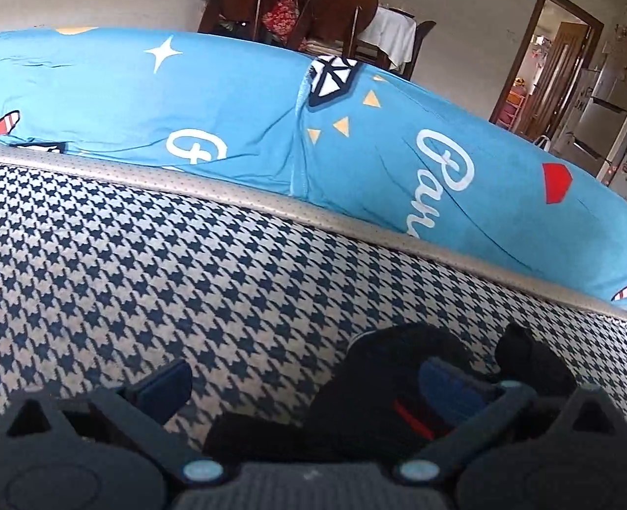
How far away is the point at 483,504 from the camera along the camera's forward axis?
46 millimetres

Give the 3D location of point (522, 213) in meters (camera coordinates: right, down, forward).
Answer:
(0.282, -0.059, 0.436)

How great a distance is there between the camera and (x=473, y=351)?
12.90 inches

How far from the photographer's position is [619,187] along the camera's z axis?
1613 mm

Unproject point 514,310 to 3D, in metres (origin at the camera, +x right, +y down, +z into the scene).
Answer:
(0.245, 0.065, 0.395)

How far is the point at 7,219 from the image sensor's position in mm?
294

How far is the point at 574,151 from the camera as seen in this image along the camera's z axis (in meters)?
2.145

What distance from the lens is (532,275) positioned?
0.462 metres

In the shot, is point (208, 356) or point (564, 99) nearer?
point (208, 356)

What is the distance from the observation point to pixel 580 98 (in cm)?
220.6

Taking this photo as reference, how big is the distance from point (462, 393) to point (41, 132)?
0.569m

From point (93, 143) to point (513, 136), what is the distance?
557mm

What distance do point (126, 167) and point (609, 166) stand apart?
2492 mm

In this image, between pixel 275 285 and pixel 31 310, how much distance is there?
8.70 inches

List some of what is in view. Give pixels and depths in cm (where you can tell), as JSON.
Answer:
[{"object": "blue printed cover", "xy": [254, 110], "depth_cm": 39.7}, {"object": "checked cushion", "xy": [106, 257], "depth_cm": 30.0}, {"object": "black garment", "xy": [382, 380]}]

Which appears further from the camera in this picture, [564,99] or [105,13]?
[564,99]

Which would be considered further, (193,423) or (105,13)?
(105,13)

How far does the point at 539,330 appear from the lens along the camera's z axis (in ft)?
1.253
